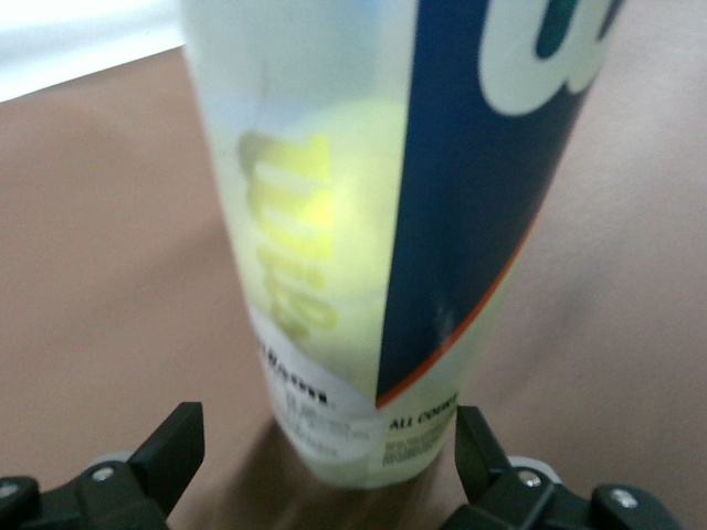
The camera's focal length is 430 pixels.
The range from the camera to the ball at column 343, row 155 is 0.074 m.
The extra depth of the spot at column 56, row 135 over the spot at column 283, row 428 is 0.151 m.
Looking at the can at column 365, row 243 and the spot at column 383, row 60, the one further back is the can at column 365, row 243.
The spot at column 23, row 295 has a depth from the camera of 0.226 m.
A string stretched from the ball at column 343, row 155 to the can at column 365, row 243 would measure 0.019 m.
